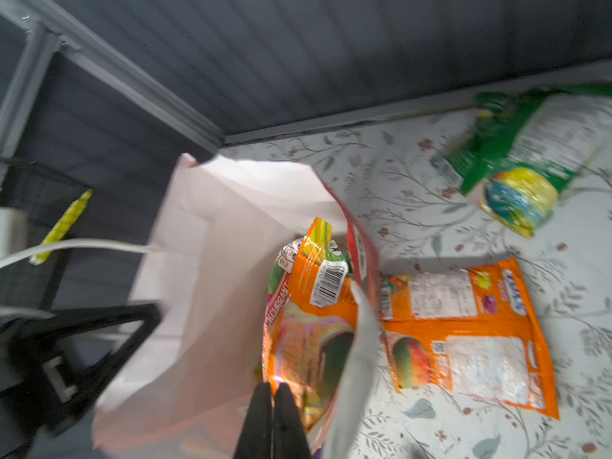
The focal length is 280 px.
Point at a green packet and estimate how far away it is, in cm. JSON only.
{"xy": [540, 132], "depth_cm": 26.7}
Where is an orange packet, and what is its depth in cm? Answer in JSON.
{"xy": [464, 336], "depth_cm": 28.1}
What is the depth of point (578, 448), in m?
0.241
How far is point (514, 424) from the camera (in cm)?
26.8
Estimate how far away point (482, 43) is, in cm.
31.3
